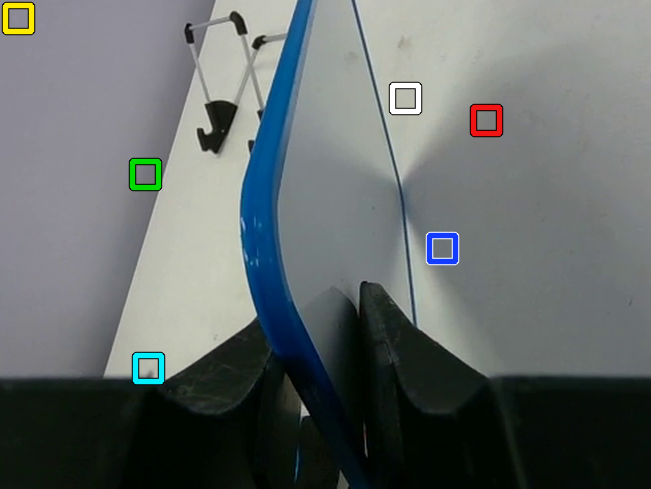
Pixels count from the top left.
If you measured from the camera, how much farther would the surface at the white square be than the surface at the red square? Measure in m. 0.075 m
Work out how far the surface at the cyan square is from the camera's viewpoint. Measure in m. 0.678 m
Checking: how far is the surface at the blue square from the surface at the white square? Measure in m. 0.152 m
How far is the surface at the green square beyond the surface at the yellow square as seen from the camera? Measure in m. 0.128 m
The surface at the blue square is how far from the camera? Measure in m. 0.376 m
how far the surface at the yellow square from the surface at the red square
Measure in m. 0.712 m
